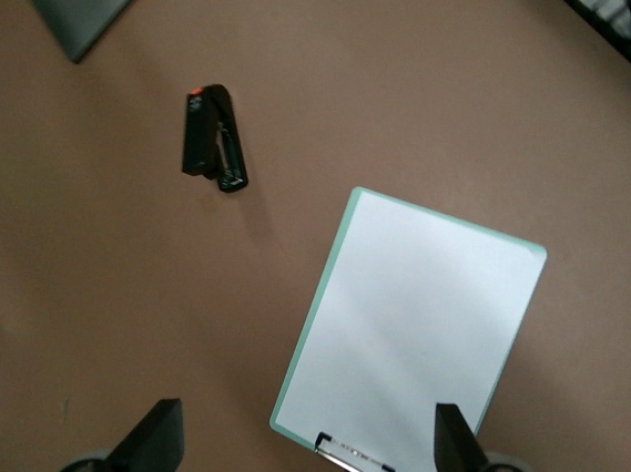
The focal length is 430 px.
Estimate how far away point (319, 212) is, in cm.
51.9
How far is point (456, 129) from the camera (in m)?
0.475
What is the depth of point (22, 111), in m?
0.683
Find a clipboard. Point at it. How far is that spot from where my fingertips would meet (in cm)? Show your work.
Where the fingertips would meet: at (312, 412), depth ~ 16.4 cm
Clipboard: at (425, 290), depth ~ 47.4 cm
Forward = object depth - fingertip depth = 47.4 - 16.4 = 31.0 cm
Right of the fingertips ~ 10.4 cm
Down from the fingertips ~ -2.2 cm
Straight-line distance = sqrt(forward**2 + right**2 + down**2) = sqrt(31.0**2 + 10.4**2 + (-2.2)**2) = 32.8 cm
